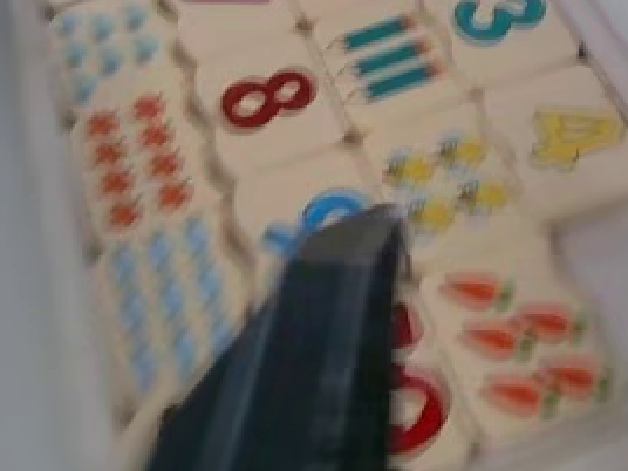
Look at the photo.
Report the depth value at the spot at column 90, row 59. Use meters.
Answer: around 0.220 meters
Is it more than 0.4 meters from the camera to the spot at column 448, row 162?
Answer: no
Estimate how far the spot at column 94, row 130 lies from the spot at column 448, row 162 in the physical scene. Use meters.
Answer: around 0.079 meters
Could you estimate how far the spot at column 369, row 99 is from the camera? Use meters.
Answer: around 0.198 meters
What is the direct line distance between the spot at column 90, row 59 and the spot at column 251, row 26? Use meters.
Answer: around 0.038 meters
